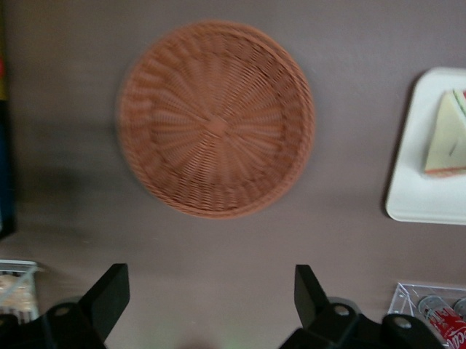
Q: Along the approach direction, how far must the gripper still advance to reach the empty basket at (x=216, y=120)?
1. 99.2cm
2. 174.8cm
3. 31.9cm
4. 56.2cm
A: 3
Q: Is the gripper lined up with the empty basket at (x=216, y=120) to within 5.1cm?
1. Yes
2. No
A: 2
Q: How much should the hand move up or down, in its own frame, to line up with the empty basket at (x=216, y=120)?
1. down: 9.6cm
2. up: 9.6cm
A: 2
